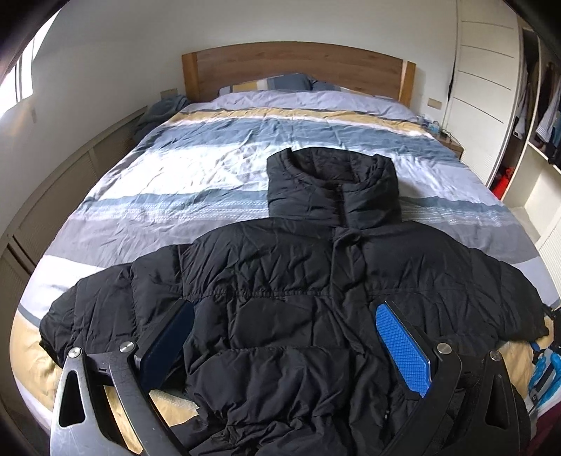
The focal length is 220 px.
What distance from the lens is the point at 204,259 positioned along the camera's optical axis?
0.32 meters

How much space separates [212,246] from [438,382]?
0.33 meters

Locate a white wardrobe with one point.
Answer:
(491, 98)

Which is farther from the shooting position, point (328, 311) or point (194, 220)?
point (194, 220)

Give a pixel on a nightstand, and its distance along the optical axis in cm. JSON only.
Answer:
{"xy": [451, 144], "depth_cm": 128.2}

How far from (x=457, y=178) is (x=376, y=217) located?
62.9 centimetres

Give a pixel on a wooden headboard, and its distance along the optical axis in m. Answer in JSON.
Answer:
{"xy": [298, 67], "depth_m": 1.234}

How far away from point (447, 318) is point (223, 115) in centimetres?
129.5

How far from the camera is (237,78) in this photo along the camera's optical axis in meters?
1.28

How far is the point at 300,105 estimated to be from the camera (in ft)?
3.80

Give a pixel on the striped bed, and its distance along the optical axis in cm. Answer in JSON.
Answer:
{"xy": [217, 168], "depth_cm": 59.9}

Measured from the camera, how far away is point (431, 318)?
25.9cm

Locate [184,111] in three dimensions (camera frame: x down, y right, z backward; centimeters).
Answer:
(-85.5, -67.1, -115.2)

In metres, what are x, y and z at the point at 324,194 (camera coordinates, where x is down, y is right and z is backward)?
(-0.084, 0.075, -0.399)

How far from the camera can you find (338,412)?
0.17m

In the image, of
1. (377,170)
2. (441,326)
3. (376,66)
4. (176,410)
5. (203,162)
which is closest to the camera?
(176,410)

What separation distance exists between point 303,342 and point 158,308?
0.676ft

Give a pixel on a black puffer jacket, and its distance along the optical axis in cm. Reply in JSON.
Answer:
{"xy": [291, 291], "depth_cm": 30.4}

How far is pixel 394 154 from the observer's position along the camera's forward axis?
723 millimetres

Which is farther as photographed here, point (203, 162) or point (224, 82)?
point (224, 82)

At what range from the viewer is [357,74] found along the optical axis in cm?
124.4

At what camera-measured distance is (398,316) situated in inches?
3.55
